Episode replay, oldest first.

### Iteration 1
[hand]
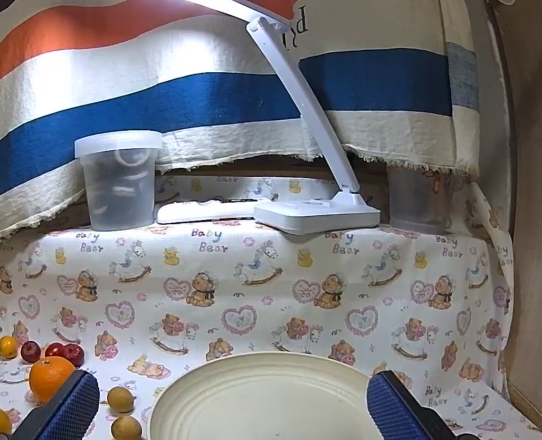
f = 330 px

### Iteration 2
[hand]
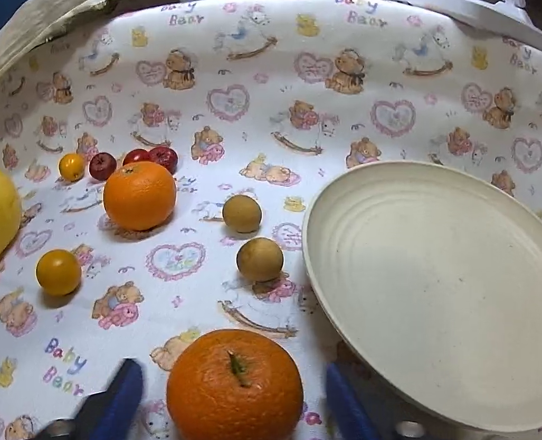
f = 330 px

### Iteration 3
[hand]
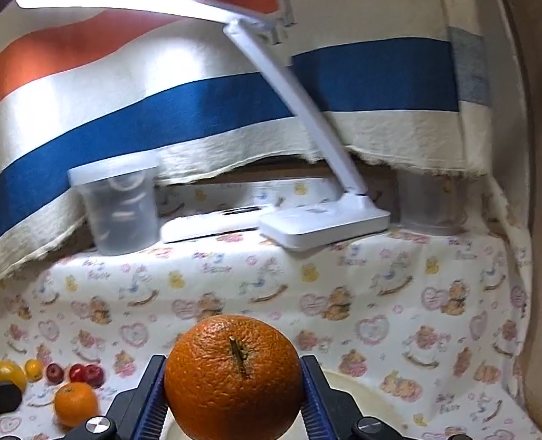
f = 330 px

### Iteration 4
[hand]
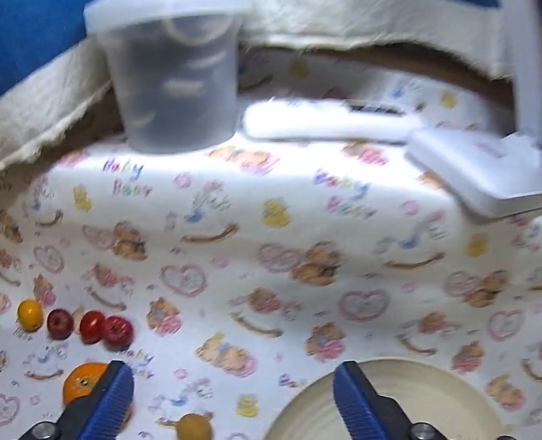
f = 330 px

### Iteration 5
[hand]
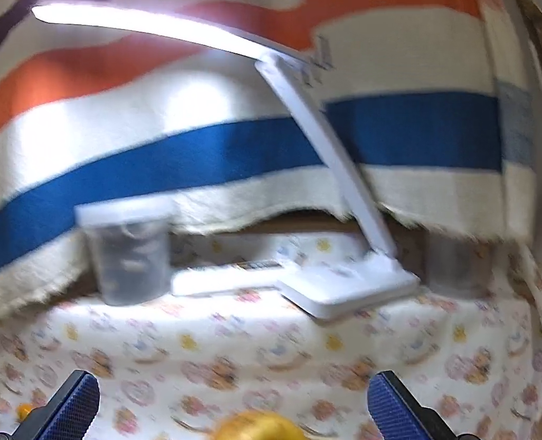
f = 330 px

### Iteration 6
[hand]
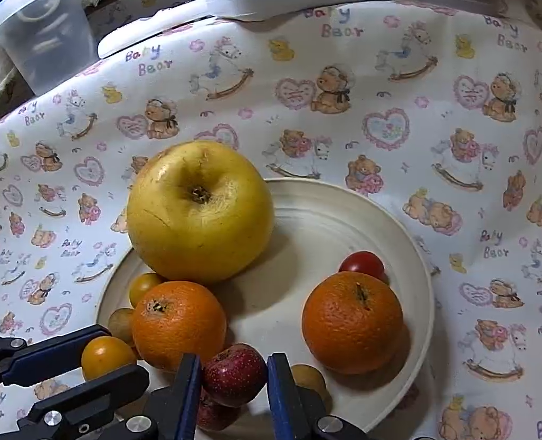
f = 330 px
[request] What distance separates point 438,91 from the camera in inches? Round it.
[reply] roughly 8 inches
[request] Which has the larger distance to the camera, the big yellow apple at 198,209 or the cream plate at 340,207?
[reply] the cream plate
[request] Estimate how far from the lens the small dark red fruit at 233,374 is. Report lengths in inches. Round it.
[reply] roughly 4 inches
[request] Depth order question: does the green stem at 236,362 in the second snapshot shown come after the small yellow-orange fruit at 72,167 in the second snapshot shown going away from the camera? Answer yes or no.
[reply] no
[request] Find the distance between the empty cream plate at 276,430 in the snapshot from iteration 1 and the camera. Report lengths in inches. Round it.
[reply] roughly 8 inches
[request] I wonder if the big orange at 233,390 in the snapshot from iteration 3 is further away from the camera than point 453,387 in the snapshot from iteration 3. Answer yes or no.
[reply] no
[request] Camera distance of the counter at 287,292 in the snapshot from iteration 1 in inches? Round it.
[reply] roughly 13 inches
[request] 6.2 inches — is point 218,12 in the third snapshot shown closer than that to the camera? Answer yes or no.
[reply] no
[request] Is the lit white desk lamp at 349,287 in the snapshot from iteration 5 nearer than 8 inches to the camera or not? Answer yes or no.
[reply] no
